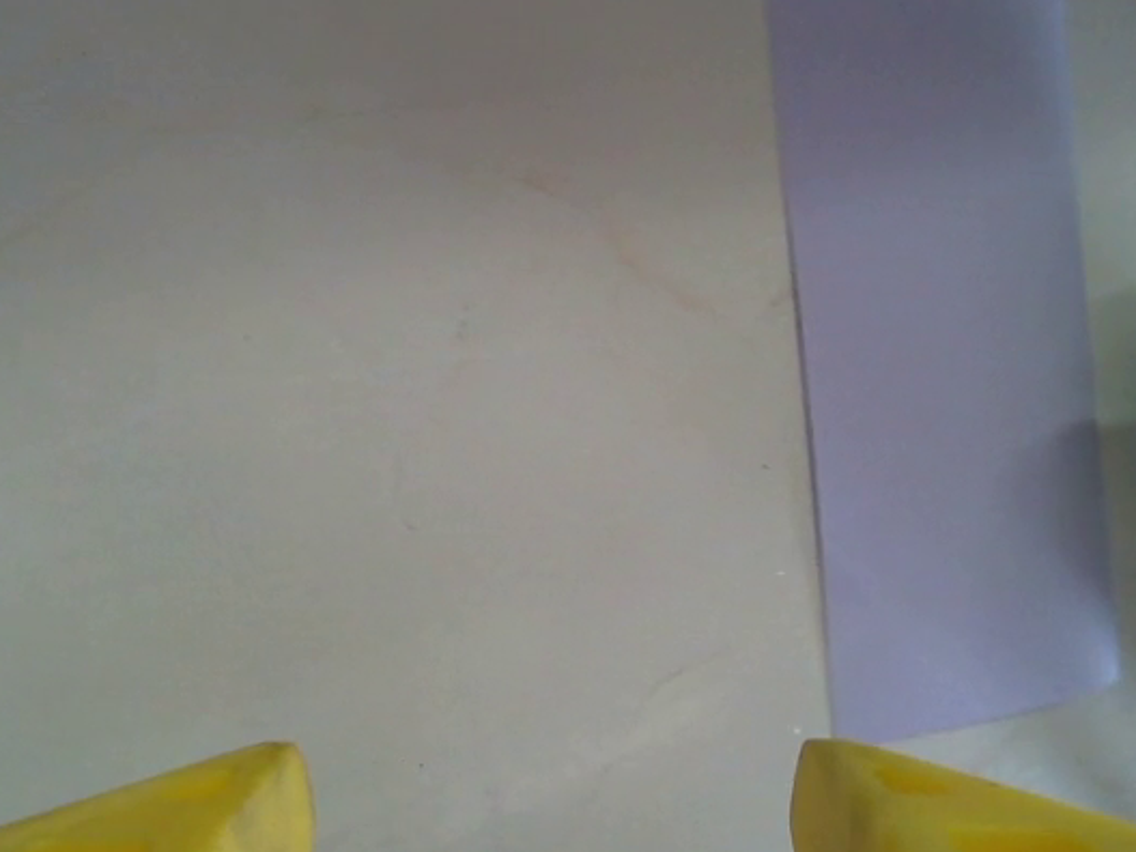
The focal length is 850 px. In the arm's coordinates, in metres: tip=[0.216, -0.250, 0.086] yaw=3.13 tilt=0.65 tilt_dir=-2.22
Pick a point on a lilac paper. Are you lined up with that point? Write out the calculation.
Lilac paper: pixel (919, 63)
Where the gripper would land if it went straight down: (393, 678)
Offset right in the image ≈ 0.134 m
Offset up in the image ≈ 0.146 m
Image right, in the arm's axes = (cos(yaw), sin(yaw)) = (cos(3.13), sin(3.13)) = (-1.000, 0.012)
Image up, in the arm's axes = (-sin(yaw), cos(yaw)) = (-0.012, -1.000)
Move = offset right × image right + offset up × image up = 0.134 × (-1.000, 0.012) + 0.146 × (-0.012, -1.000) = (-0.136, -0.144) m
Goal = tip + move = (0.216, -0.250) + (-0.136, -0.144) = (0.080, -0.394) m
Distance to move = √((-0.136)² + (-0.144)²) = 0.198 m
Lined up (within 0.02 m)? 0.198 ≥ 0.02, so no
